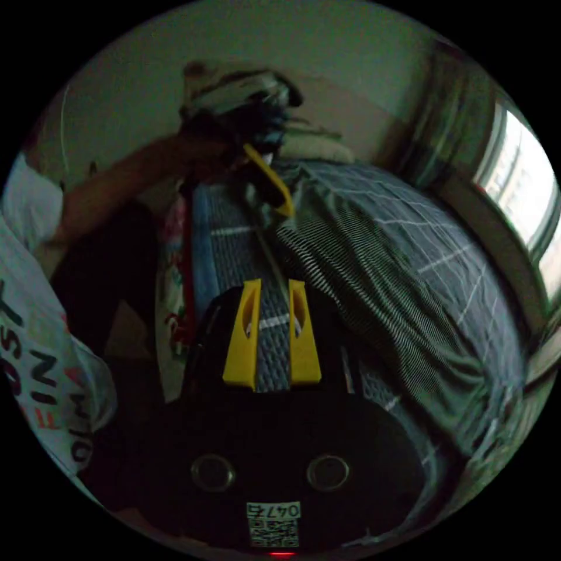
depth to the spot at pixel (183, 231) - 0.361 m
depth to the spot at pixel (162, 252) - 0.315 m
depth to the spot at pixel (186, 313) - 0.256 m
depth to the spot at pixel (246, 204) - 0.447 m
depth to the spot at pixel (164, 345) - 0.222 m
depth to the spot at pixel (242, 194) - 0.470 m
